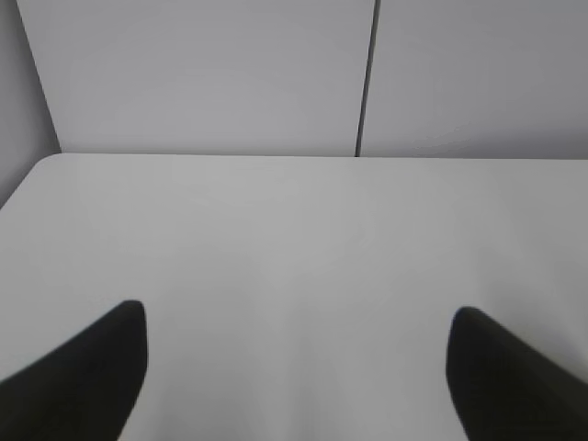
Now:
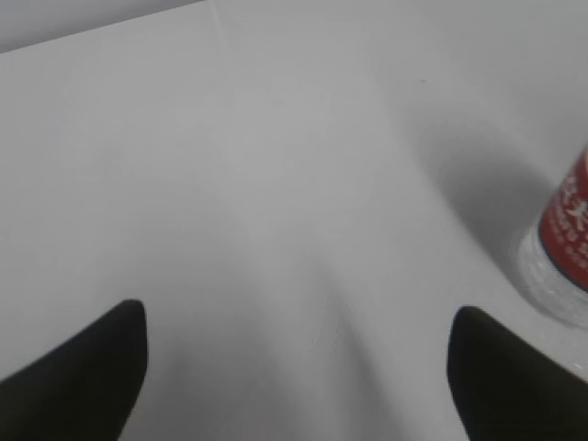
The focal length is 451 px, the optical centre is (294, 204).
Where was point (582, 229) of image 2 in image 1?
out of view
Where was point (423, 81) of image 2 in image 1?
[511, 268]
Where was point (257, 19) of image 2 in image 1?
[392, 184]
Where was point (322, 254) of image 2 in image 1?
[410, 371]
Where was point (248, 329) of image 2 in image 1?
[349, 405]
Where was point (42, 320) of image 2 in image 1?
[213, 349]
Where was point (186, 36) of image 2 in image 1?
[338, 182]
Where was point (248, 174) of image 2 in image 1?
[366, 295]
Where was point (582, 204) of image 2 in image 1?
out of view
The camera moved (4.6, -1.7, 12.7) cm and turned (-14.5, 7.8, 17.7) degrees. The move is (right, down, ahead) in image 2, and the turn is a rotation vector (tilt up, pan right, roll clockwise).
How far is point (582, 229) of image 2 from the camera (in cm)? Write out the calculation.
In image 1: out of view, so can't triangulate
Estimated depth ≈ 18.2 cm
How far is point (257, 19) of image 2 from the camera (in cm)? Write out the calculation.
In image 1: (392, 184)
Lens distortion: small
With the camera's turn undone = (392, 184) rotated by (14.5, -7.8, -17.7) degrees = (304, 48)
Parallax in x = 304 - 257 = 47 px
Pixels from centre = 304 - 294 = 10 px
Depth = (focal length · move right - pixels from centre · move ahead) / parallax = (451 · 4.6 - 10 · 12.7) / 47 = (2074.6 - 127) / 47 = 1947.6 / 47 = 41.4 cm
